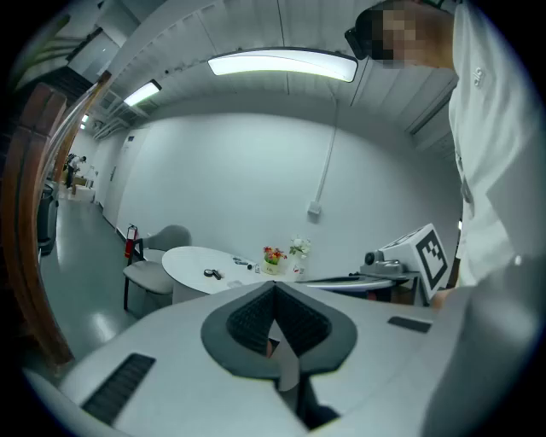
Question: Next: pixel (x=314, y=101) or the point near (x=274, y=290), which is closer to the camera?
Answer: Going with the point near (x=274, y=290).

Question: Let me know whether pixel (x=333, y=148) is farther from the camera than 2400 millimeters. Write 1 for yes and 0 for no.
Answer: 0

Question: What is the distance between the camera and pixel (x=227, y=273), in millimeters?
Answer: It's roughly 703 millimeters from the lens.

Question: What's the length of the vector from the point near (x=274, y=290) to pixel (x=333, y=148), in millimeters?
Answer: Somewhere around 1289 millimeters.

